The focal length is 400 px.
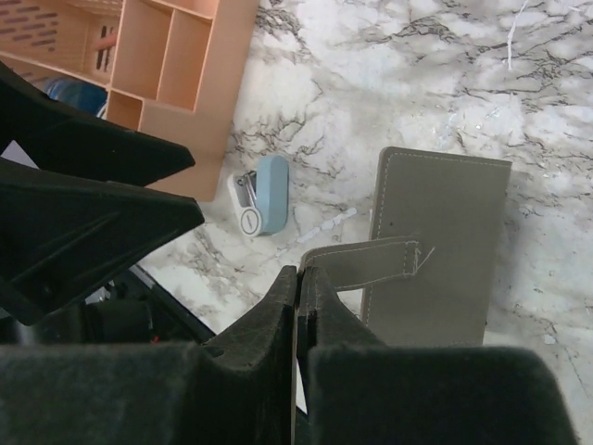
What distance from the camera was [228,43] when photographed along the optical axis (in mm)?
358

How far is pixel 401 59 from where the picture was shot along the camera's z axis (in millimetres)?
274

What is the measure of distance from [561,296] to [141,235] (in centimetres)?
21.9

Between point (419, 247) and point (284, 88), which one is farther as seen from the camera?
point (284, 88)

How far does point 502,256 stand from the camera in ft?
0.754

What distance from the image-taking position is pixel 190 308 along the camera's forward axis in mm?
437

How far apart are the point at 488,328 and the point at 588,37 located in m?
0.170

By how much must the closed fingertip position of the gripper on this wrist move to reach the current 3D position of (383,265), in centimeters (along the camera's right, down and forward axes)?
(3.6, 0.0, 2.9)

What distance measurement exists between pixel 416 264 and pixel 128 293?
1.328 ft

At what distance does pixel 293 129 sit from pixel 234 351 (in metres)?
0.286

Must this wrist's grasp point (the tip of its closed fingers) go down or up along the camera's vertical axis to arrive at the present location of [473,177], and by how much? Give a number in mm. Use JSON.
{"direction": "up", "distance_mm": 42}

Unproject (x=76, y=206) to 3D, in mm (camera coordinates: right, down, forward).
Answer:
(-90, -7, 171)

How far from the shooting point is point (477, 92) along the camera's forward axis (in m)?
0.239

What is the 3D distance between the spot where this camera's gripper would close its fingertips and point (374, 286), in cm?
5.7

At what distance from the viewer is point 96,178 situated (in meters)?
0.239

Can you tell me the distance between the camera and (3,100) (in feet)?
0.681

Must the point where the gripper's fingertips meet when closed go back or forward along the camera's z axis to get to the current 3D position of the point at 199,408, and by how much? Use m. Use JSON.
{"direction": "back", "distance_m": 0.116}

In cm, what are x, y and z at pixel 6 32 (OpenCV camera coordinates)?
(-34.6, -22.6, 50.1)

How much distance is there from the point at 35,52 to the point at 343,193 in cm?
46.7

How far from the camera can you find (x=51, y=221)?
0.171m

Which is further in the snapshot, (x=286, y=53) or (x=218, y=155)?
(x=218, y=155)

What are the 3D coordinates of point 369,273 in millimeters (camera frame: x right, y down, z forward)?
(32, 22, 172)

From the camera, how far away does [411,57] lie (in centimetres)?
26.8

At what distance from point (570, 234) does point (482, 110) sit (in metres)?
0.088

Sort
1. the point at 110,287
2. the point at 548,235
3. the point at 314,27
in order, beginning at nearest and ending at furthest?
the point at 548,235 → the point at 314,27 → the point at 110,287

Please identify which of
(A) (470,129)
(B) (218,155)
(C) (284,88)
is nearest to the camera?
(A) (470,129)

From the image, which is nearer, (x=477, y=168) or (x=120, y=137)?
(x=477, y=168)
